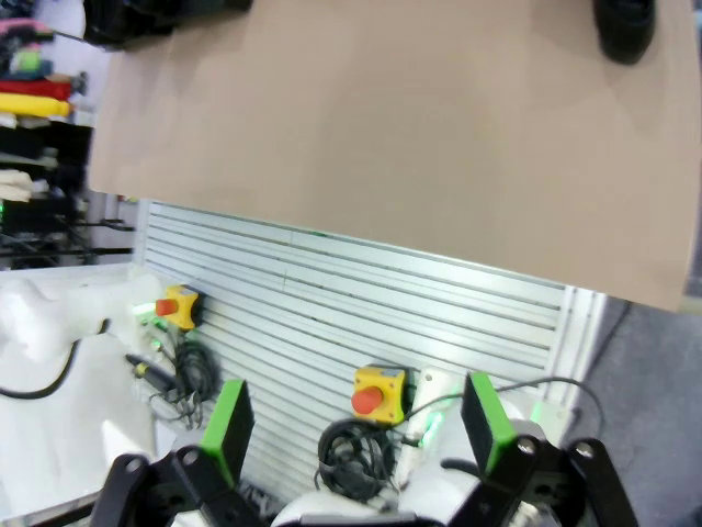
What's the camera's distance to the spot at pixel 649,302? 0.345 meters
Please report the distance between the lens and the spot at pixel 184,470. 0.087 meters
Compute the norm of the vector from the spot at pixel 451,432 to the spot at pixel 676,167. 0.424 meters
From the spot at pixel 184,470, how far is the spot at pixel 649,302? 0.447 meters
